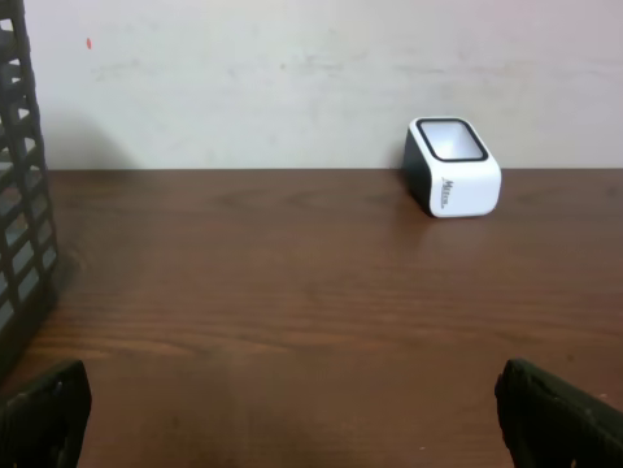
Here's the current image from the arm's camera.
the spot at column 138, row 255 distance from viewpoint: 42.2 cm
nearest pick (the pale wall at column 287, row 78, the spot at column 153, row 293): the spot at column 153, row 293
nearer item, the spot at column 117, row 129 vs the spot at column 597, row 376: the spot at column 597, row 376
